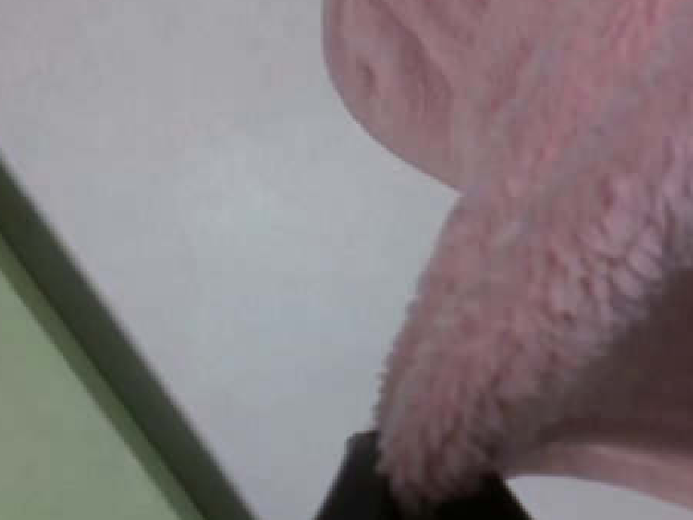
Which is the more distant of the point at (68, 477) and the point at (409, 256)?
The point at (68, 477).
For the point at (456, 143) and the point at (20, 237), which is farther from the camera?
The point at (20, 237).
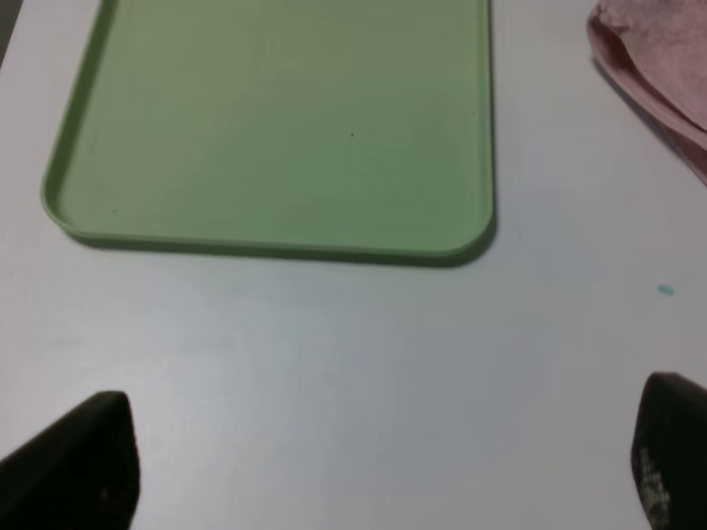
Which is the more distant of the point at (256, 511) and the point at (505, 253)?
The point at (505, 253).
For the point at (389, 417) and the point at (495, 180), which is farther from the camera?
The point at (495, 180).
